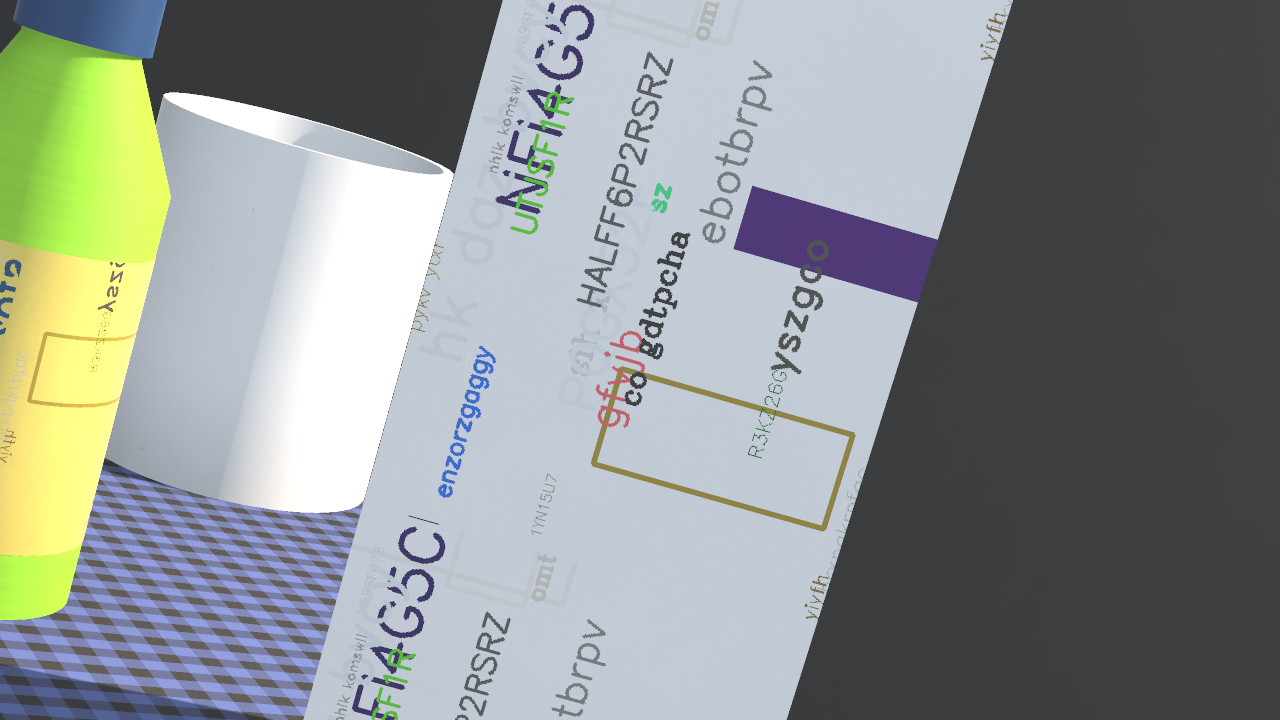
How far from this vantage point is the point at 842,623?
9.394 ft

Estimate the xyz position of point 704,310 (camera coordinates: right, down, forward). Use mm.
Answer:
(9, -7, 291)

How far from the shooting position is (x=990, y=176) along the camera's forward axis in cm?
276.4

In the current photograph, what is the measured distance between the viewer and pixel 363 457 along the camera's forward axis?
638 mm

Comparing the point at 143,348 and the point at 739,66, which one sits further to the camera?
the point at 143,348

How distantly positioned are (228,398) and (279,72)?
262.1 centimetres

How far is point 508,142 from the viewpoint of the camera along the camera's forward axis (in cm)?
28.7

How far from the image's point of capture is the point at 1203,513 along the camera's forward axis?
2.679 m

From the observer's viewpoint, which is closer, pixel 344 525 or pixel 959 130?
pixel 959 130

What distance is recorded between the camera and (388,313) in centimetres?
62.3

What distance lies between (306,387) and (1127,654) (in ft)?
7.394

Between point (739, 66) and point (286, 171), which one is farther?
point (286, 171)

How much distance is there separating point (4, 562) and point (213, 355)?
0.475ft

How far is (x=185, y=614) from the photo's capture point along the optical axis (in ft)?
1.670

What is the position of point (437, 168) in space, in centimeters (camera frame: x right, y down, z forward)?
(-6.1, -5.7, 65.4)

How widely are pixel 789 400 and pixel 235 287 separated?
1.102 ft

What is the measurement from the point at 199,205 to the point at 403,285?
0.063m

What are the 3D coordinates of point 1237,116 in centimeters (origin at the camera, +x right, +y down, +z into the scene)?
(72.6, -29.6, 264.5)

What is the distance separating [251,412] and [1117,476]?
222.9 centimetres

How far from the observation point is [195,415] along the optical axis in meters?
0.607

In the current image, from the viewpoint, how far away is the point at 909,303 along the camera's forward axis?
0.291 meters
